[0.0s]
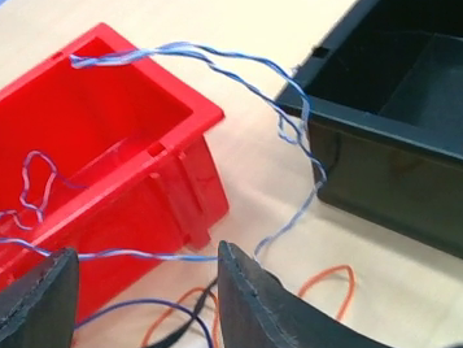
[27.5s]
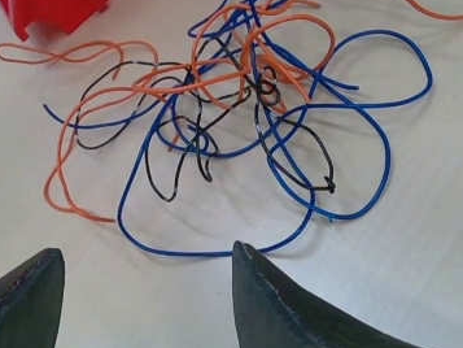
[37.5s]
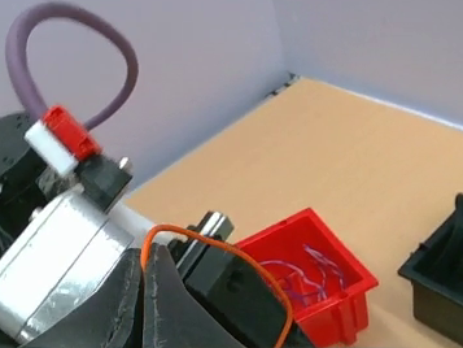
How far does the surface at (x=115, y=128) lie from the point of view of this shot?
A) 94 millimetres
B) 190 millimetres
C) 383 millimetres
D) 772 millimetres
D
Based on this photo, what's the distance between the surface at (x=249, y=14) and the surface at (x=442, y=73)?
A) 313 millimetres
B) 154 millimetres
A
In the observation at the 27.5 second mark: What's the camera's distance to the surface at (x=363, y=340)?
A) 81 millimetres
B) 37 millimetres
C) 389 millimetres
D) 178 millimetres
A
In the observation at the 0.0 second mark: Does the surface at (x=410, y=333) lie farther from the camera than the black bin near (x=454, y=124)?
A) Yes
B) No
B
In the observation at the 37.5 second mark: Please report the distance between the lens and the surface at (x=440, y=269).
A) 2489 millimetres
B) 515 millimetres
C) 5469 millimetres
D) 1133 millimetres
B
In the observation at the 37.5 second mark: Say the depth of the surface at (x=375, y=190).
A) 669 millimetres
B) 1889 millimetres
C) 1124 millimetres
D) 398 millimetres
A
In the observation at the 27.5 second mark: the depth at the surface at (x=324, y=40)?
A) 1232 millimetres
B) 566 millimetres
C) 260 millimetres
C
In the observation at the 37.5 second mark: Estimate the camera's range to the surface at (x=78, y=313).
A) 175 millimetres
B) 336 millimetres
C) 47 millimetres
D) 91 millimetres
D
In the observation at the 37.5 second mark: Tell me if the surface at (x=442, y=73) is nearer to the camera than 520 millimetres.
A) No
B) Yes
A
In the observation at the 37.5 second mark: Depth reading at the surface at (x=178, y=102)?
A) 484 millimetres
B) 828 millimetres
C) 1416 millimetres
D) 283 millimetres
B
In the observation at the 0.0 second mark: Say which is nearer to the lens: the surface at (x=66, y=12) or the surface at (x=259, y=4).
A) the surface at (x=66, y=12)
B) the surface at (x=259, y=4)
B
